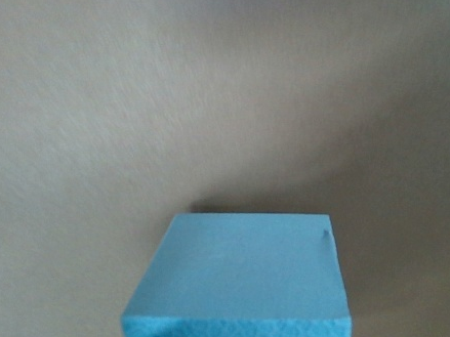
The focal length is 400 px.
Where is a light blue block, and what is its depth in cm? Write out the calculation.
Location: (237, 325)
Endpoints: (122, 321), (351, 321)
Size in the image = 351 − 122 = 229 px
Actual size ≈ 6.0 cm
Depth = focal length × actual size ÷ size in the image = 400 × 6.0 ÷ 229 = 10.5 cm
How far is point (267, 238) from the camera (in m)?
0.138
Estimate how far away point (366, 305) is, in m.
0.179
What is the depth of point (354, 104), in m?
0.149
